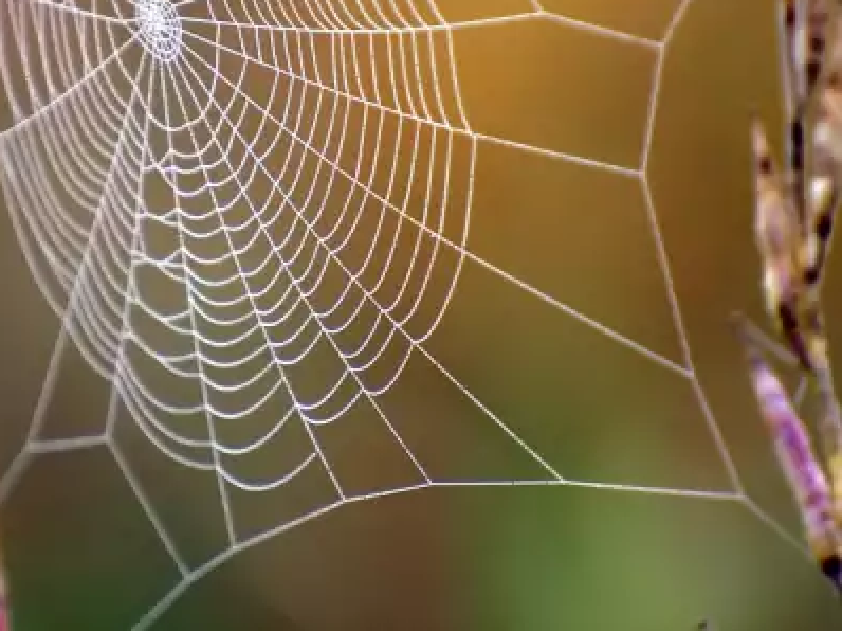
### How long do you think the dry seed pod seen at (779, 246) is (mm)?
12 millimetres, roughly.

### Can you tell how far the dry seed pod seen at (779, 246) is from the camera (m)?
The depth is 0.10 metres.

